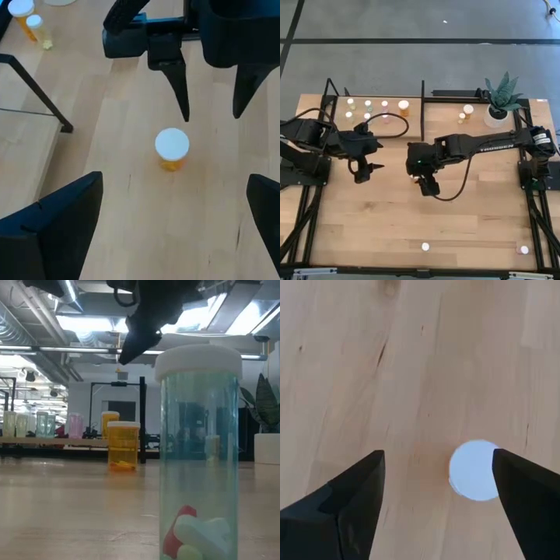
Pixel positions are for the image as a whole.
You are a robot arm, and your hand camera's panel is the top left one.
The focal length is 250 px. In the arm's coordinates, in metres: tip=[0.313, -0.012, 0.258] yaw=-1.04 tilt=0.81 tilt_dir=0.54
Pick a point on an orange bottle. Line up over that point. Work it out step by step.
Orange bottle: pixel (172, 149)
Going straight down, the gripper lands at: (164, 242)
Error right in the image: about 0.013 m
Error up in the image: about 0.106 m
Image right, in the arm's axes = (cos(yaw), sin(yaw)) = (cos(-1.04), sin(-1.04)) = (0.506, -0.862)
Image up, in the arm's axes = (-sin(yaw), cos(yaw)) = (0.862, 0.506)
Move = error right * image right + error up * image up = 0.013 * (0.506, -0.862) + 0.106 * (0.862, 0.506) = (0.098, 0.042) m
Goal = tip + move = (0.313, -0.012) + (0.098, 0.042) = (0.411, 0.030) m
Distance to move = sqrt(0.098^2 + 0.042^2) = 0.107 m
Already lined up (within 0.02 m)? 0.107 >= 0.02, so no
